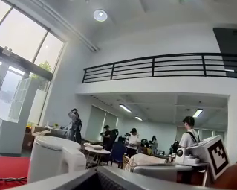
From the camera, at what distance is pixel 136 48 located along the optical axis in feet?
12.969

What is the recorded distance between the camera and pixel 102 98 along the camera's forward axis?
483.3cm

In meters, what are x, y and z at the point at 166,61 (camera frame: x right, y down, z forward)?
(1.376, -0.970, 3.253)

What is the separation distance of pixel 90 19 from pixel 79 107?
11.818 feet

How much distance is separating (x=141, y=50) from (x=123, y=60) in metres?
0.694

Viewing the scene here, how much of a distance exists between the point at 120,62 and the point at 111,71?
43.4cm

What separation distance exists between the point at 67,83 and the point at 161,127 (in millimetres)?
5327

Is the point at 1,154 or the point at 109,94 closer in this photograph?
the point at 1,154

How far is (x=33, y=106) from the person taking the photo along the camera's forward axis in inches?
110.43

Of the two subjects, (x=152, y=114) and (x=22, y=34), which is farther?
(x=152, y=114)

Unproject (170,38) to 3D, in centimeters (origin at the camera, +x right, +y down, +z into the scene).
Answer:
(174.2, -185.9, 357.4)

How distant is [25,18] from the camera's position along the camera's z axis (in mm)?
2597

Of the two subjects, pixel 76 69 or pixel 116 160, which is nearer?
pixel 116 160

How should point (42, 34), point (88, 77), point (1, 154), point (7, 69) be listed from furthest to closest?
1. point (88, 77)
2. point (42, 34)
3. point (7, 69)
4. point (1, 154)

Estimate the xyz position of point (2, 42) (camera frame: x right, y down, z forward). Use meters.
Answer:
(-3.086, -1.673, 2.029)

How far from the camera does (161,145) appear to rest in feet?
18.753

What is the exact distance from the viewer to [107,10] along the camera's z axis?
3.908 m

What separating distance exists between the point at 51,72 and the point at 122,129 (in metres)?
5.000

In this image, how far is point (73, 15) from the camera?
3739 millimetres

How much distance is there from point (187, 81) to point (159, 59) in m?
1.098

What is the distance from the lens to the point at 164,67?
10.746ft

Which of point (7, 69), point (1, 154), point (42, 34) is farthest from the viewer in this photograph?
point (42, 34)

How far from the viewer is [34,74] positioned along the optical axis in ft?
9.672
